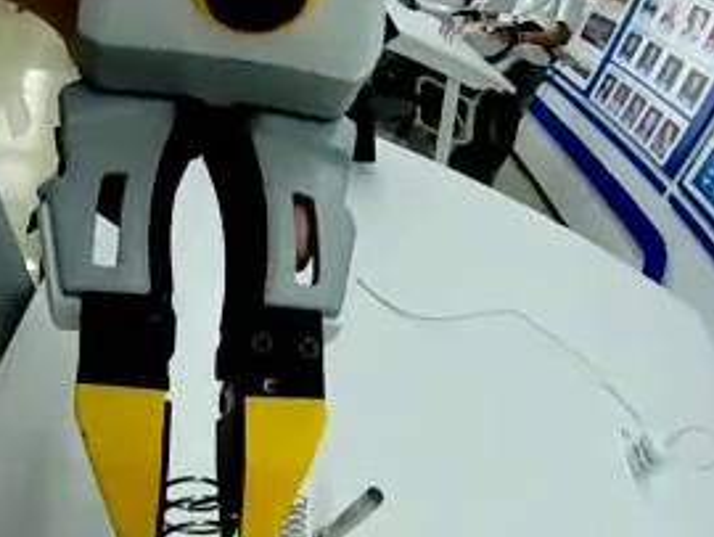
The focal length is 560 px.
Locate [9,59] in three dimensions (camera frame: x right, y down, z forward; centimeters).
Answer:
(-168.5, -116.5, 233.8)

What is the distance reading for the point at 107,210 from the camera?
12.9 centimetres

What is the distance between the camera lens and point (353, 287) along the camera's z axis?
0.51 meters

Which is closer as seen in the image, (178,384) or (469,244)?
(178,384)

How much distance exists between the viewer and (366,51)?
137 mm

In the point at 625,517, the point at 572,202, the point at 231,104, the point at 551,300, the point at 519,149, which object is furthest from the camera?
the point at 519,149

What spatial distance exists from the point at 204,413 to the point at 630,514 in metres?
0.42

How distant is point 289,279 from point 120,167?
5.1 centimetres

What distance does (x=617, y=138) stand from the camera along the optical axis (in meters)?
3.28

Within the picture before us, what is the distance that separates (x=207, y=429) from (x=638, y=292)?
0.91 meters

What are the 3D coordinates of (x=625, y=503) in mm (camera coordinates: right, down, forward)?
(281, 211, 474)

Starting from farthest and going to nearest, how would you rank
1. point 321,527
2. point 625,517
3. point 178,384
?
point 625,517 > point 178,384 > point 321,527

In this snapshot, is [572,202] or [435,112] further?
[572,202]

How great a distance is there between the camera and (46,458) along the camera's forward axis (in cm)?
25.3

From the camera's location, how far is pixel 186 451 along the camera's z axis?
0.996 feet

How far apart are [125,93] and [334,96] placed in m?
0.06

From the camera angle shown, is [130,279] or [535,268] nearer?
[130,279]

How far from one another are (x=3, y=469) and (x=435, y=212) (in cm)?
60.6

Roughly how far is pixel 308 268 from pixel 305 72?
58 millimetres

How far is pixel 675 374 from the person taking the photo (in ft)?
2.57

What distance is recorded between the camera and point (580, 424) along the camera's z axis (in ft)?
1.74

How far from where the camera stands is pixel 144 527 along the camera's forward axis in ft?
0.35

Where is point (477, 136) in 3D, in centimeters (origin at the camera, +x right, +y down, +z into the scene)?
(62.0, -65.5, 269.6)
